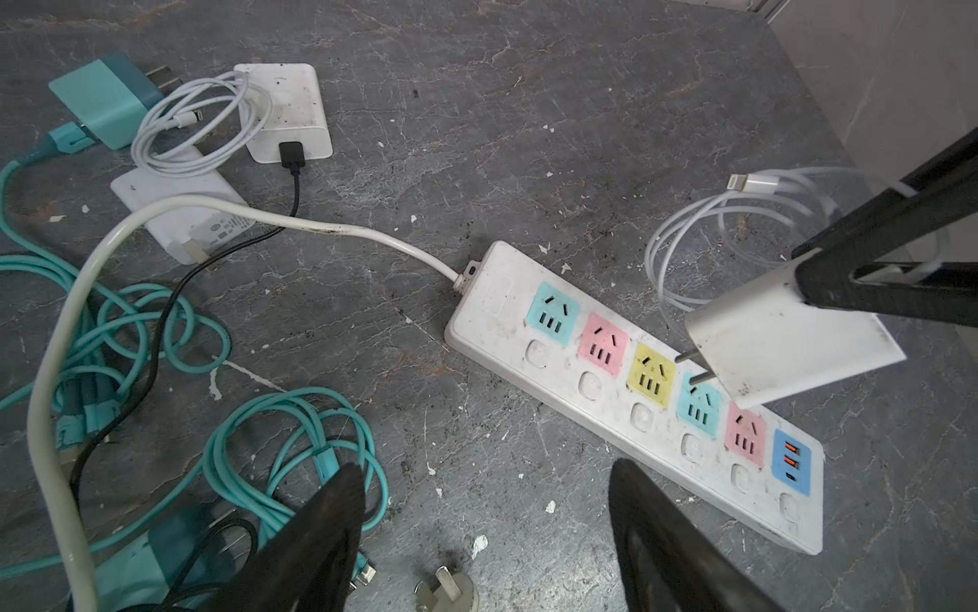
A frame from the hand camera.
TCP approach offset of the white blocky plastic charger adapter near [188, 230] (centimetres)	13.5
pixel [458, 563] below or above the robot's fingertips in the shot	below
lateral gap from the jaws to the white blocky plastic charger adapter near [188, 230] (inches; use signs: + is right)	-7.1
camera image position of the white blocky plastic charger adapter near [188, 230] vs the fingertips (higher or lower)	higher
